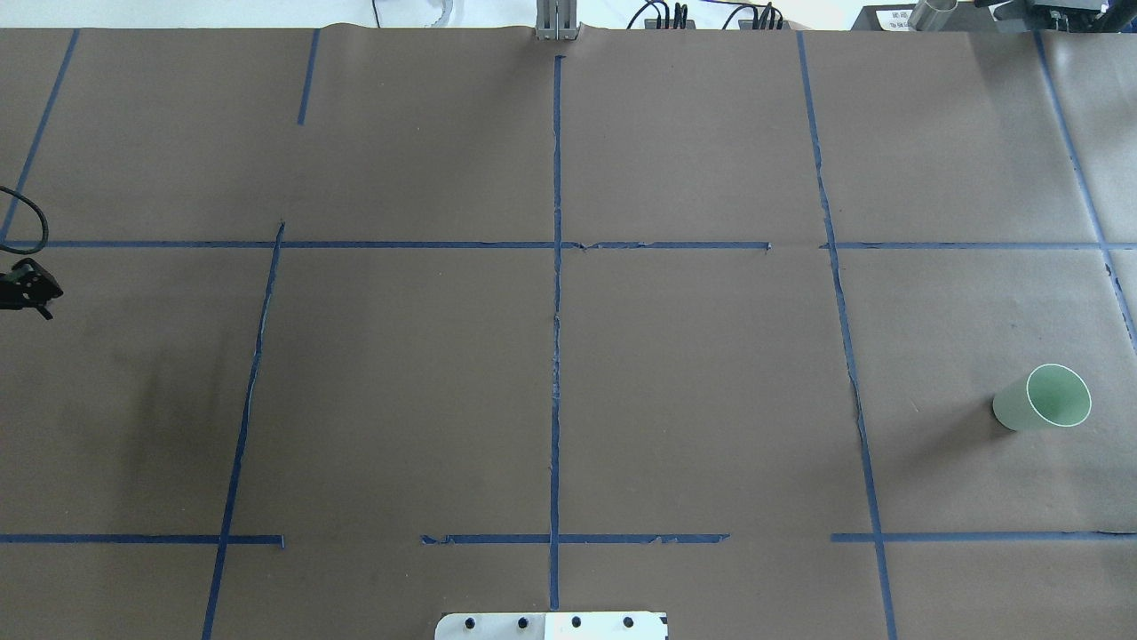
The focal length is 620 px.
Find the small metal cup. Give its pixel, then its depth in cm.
(927, 16), 107.4 cm
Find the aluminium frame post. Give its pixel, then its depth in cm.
(555, 20), 99.0 cm
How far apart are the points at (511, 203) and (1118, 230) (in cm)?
90.0
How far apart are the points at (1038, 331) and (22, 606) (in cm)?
133.7
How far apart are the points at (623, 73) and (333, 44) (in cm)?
47.8
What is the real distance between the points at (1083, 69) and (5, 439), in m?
1.691
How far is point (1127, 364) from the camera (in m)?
0.844
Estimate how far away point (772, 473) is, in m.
0.789
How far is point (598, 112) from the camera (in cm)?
98.1
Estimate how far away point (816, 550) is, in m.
0.757
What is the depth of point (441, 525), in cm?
76.0
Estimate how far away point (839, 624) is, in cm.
72.5
